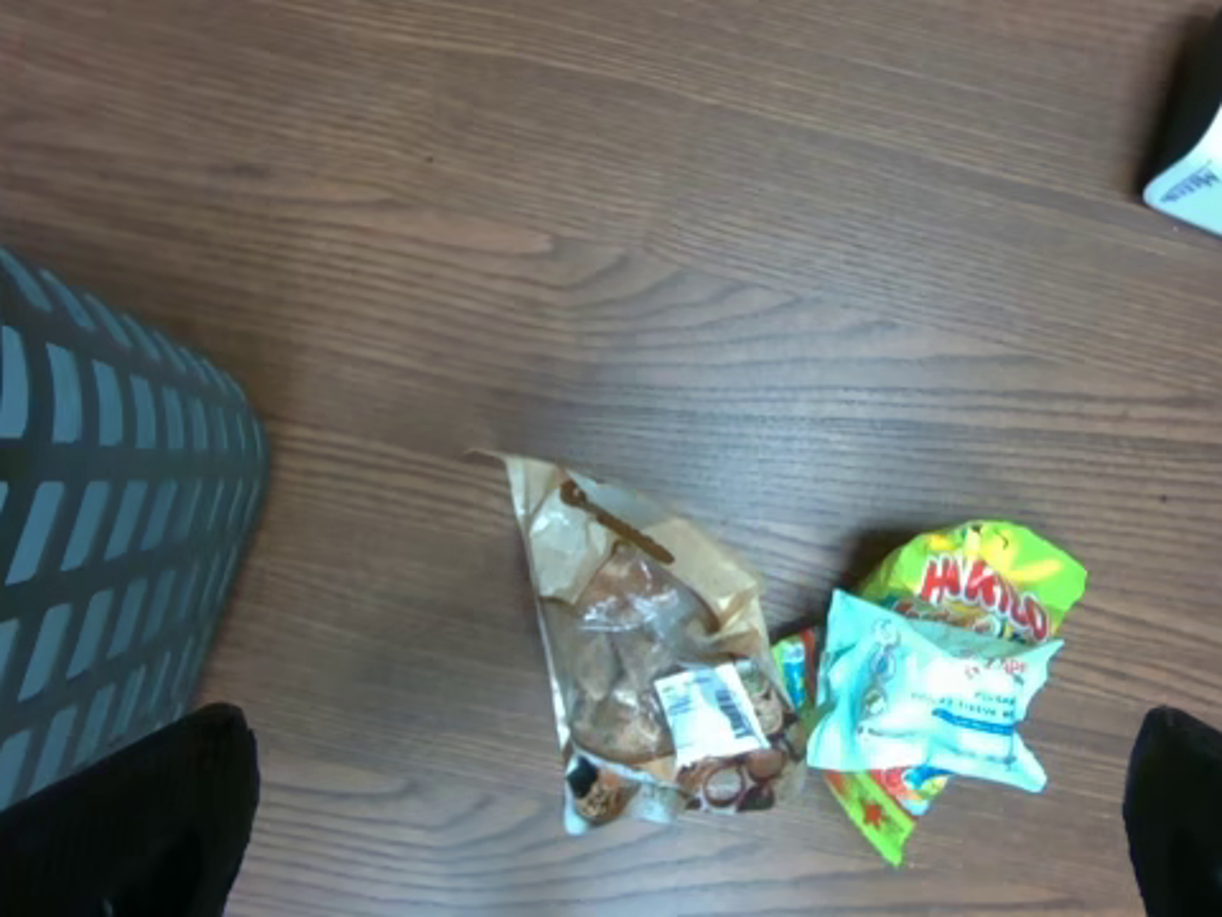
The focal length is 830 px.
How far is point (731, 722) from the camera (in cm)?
38.6
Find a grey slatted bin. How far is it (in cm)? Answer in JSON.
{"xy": [62, 436], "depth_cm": 21.0}
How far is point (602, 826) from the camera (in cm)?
42.4
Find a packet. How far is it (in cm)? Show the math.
Position in the image: (673, 714)
Endpoints: (632, 492), (689, 808)
Size in the image = sqrt((689 - 632)**2 + (808 - 492)**2) = 321 px
True size ~ 16.0 cm
Depth = focal length * true size / size in the image = 830 * 16.0 / 321 = 41.4 cm
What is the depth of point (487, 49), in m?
0.424
